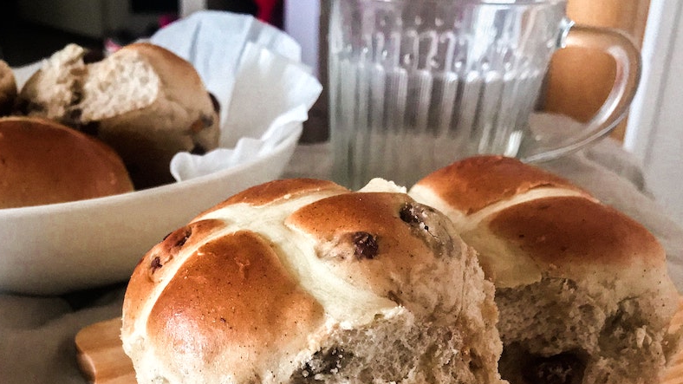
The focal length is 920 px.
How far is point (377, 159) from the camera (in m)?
0.376
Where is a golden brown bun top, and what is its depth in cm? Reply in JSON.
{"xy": [288, 274], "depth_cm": 20.2}
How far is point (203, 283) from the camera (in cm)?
20.3
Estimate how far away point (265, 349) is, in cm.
19.1
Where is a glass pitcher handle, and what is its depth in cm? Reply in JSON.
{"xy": [614, 95], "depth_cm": 35.4}
